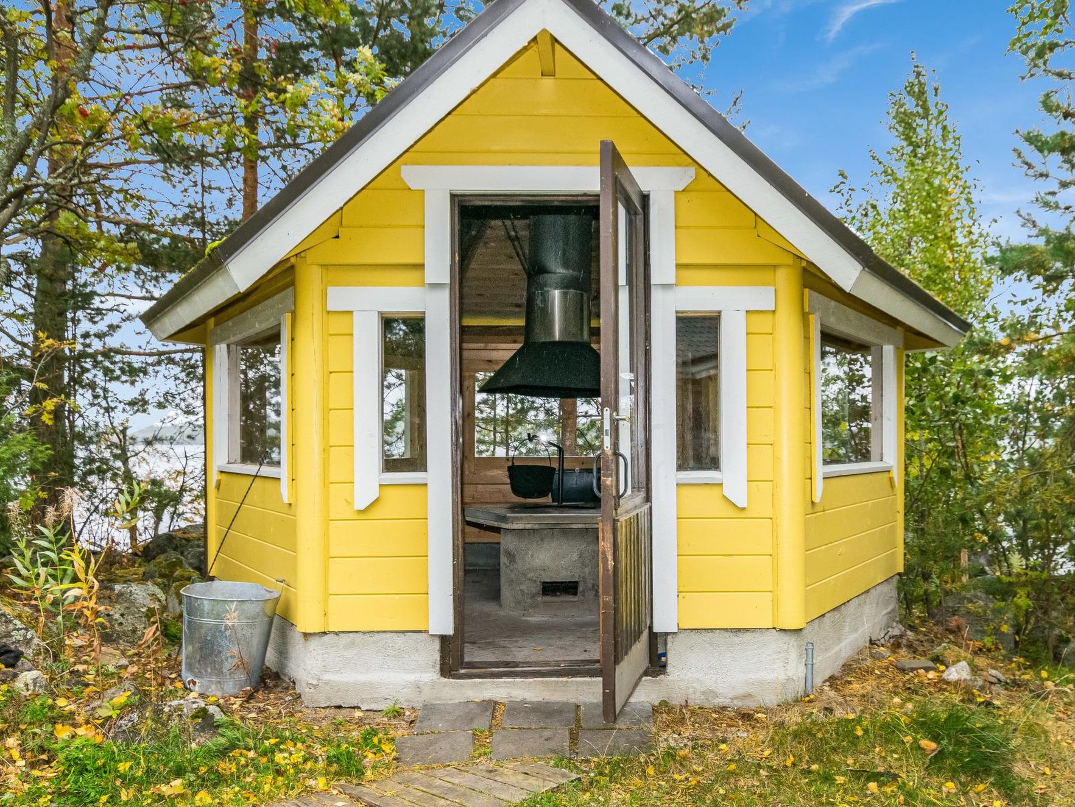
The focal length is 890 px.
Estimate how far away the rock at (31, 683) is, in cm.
445.3
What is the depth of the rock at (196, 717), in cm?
402.7
